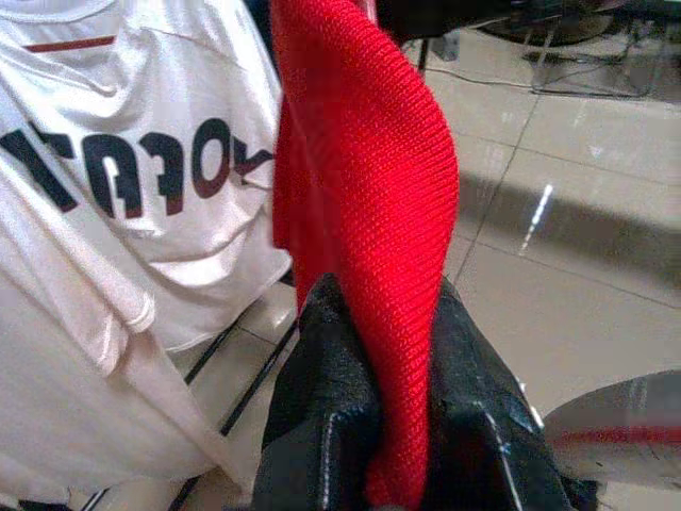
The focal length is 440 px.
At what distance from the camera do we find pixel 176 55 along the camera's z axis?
1.536 ft

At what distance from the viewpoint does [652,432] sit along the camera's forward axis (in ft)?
1.154

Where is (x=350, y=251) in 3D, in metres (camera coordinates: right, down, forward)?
(0.001, 0.000, 0.062)

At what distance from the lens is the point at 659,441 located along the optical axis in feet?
1.138

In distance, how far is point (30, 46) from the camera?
0.428 metres

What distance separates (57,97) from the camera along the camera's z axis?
45.7 cm

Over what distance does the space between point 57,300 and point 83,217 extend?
0.194 m

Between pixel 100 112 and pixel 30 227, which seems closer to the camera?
pixel 30 227

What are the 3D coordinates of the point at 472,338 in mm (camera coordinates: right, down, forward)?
(18, 12, 61)

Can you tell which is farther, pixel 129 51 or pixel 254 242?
pixel 254 242

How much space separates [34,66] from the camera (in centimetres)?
43.7

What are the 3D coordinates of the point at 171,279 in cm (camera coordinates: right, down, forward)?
(-24.5, 3.5, 62.1)

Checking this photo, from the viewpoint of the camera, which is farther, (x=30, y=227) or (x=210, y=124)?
(x=210, y=124)

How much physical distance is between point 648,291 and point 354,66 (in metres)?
1.275

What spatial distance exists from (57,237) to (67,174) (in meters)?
0.202

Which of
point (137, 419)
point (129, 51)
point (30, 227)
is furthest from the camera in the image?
point (137, 419)

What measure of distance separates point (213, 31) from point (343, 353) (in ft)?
1.634

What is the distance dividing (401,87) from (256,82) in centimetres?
49.8

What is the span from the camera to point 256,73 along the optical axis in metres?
0.506

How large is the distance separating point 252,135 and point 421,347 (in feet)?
1.709

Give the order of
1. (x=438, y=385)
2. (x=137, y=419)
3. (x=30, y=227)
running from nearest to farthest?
(x=438, y=385) → (x=30, y=227) → (x=137, y=419)

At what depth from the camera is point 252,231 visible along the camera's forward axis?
2.200 feet

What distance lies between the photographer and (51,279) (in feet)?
1.196
